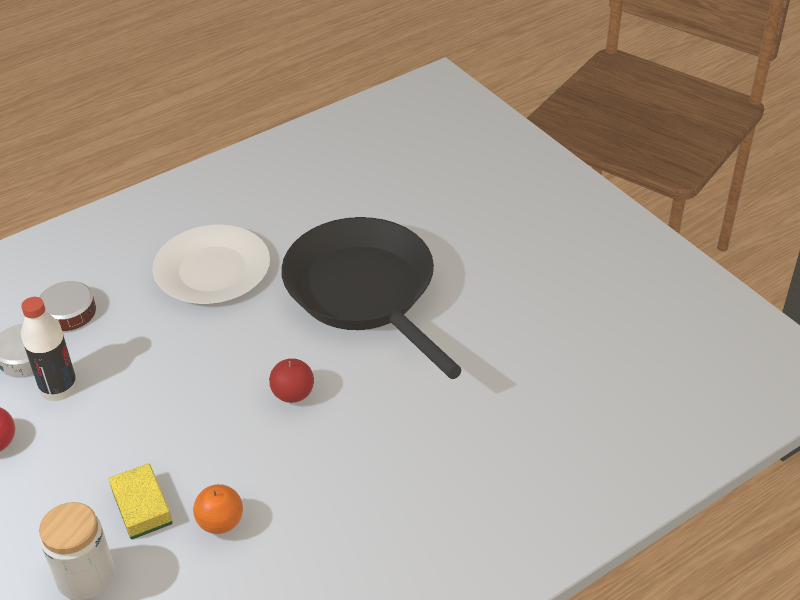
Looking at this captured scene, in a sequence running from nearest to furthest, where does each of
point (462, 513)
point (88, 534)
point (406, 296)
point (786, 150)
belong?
1. point (88, 534)
2. point (462, 513)
3. point (406, 296)
4. point (786, 150)

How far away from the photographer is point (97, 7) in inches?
161.30

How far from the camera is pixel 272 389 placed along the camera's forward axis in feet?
5.80

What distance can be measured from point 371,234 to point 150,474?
57.5 cm

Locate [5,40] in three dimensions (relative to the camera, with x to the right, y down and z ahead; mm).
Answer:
(-1274, -838, 3962)

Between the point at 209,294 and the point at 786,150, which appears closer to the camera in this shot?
the point at 209,294

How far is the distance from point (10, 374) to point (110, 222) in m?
0.36

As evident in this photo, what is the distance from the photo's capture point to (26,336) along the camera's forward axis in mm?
1716

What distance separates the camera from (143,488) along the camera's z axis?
164.5 centimetres

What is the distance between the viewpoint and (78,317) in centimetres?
188.7

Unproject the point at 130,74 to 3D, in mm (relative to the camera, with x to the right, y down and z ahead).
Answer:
(-837, -700, 3810)

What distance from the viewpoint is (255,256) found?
2.00m

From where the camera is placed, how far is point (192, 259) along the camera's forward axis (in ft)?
6.59

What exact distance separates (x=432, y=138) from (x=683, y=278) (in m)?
0.55

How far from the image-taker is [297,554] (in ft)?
5.26

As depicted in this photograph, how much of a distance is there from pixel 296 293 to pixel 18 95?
2159 millimetres

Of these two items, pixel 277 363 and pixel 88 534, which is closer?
pixel 88 534
